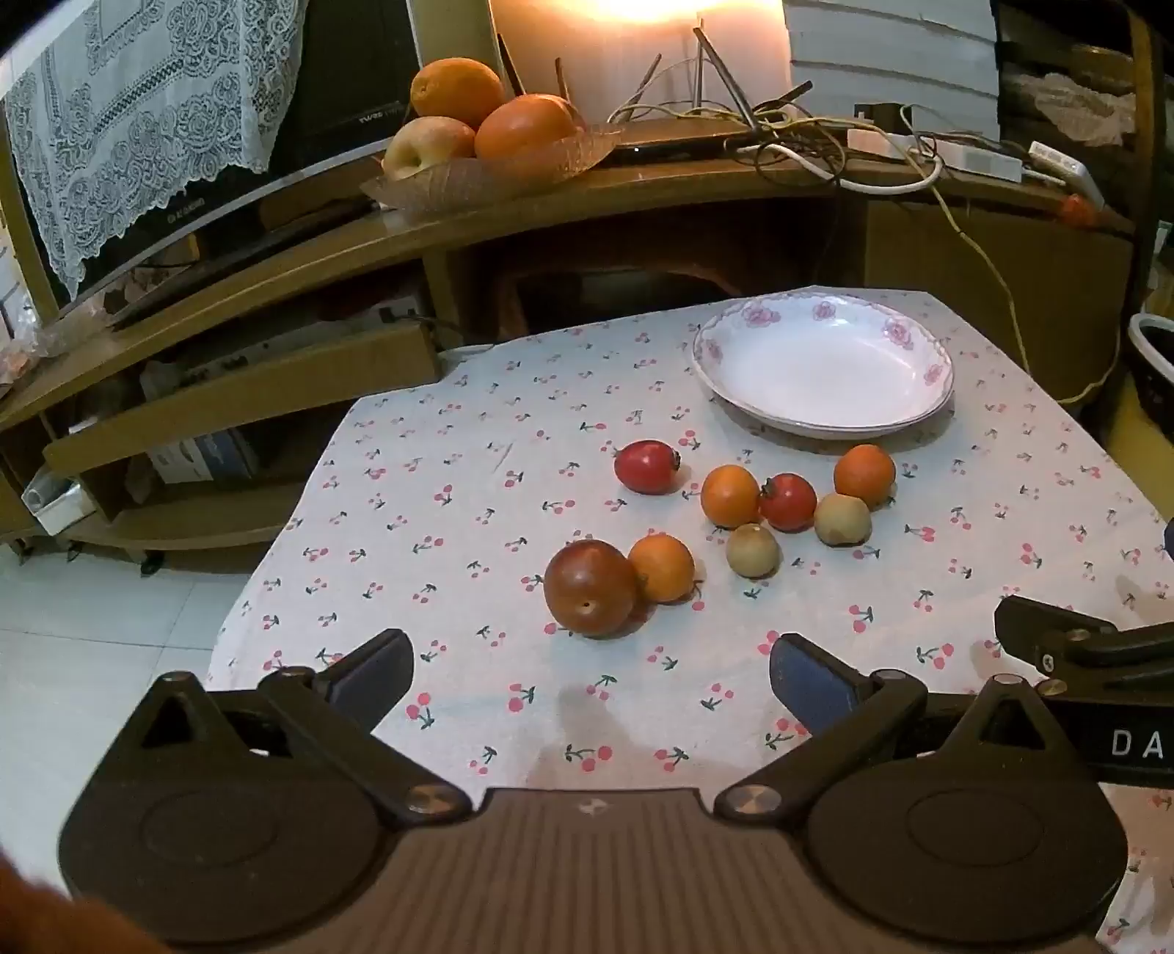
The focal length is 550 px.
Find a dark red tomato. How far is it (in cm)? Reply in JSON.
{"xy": [646, 465], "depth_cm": 29.6}
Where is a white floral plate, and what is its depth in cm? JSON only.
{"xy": [808, 362], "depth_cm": 36.2}
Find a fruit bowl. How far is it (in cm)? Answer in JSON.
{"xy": [458, 183], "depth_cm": 34.9}
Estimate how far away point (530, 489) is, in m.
0.33
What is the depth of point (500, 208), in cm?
38.1
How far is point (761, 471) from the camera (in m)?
0.30
